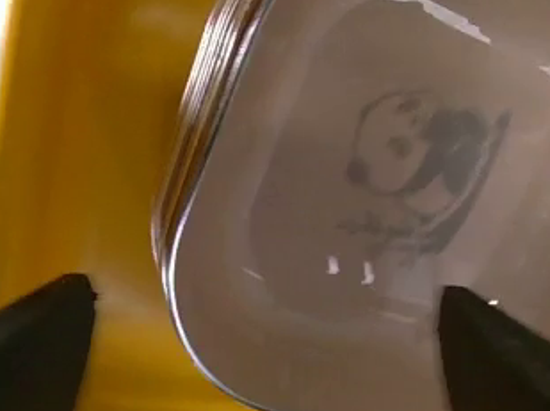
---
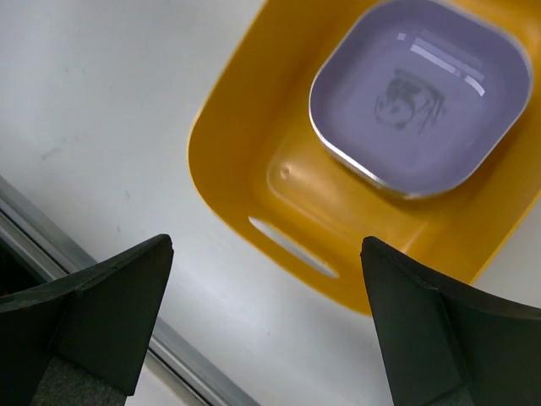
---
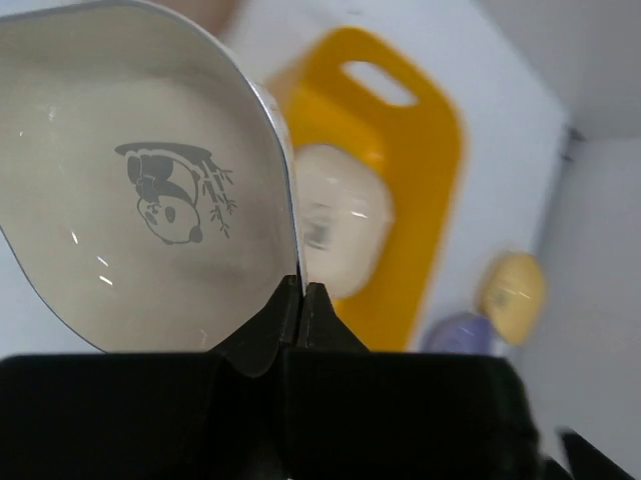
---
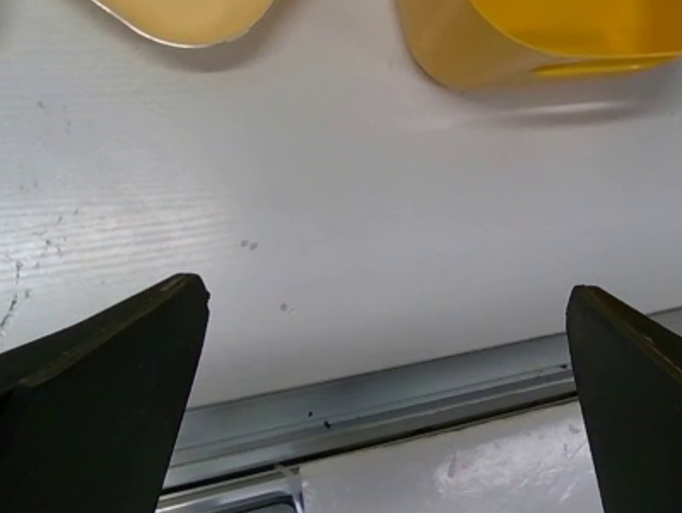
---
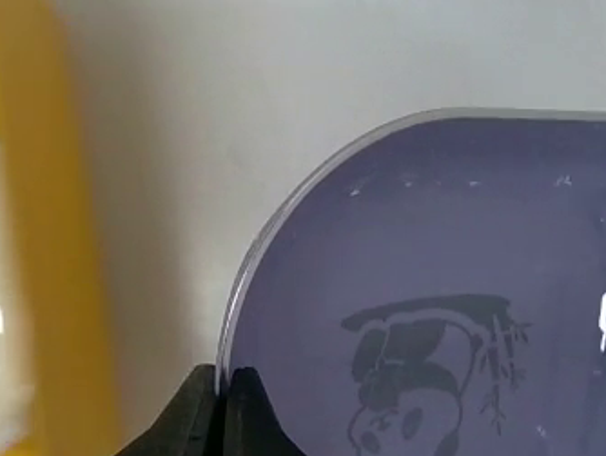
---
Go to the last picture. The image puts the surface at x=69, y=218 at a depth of 26 cm.
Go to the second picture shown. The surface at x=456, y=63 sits 27 cm from the camera.
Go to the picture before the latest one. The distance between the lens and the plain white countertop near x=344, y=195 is 40 cm.
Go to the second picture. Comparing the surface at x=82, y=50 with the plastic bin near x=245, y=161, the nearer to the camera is the plastic bin near x=245, y=161.
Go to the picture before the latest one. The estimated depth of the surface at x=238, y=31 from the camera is 37 cm.
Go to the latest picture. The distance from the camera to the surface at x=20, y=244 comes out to 20 cm.
